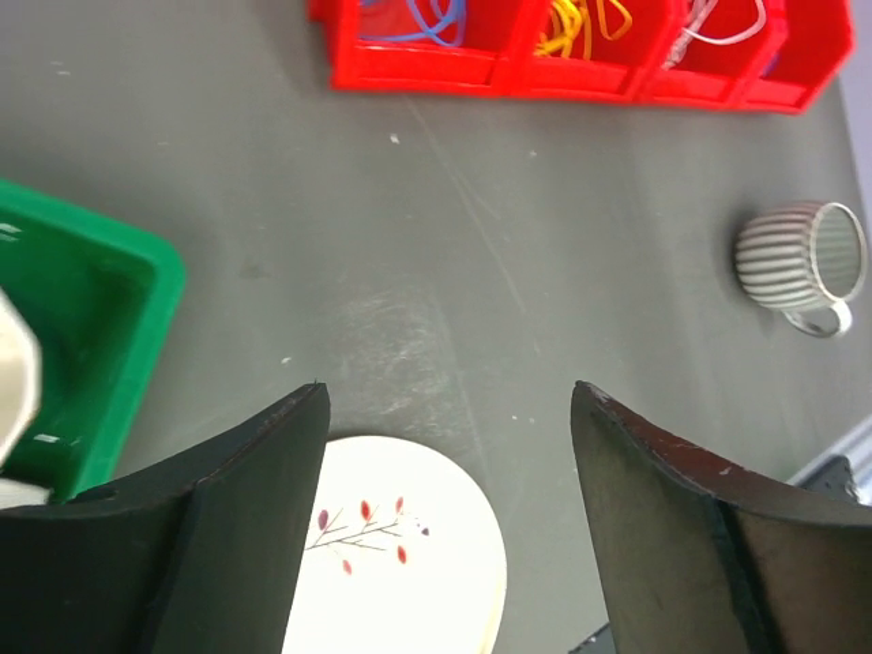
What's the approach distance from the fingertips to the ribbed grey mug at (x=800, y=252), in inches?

10 in

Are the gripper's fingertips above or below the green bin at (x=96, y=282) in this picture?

Below

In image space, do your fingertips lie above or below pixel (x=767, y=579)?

Above

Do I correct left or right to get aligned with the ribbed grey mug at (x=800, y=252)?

Right

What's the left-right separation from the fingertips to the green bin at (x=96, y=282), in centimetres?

Left 18 cm

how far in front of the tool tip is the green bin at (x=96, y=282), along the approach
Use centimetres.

11 cm

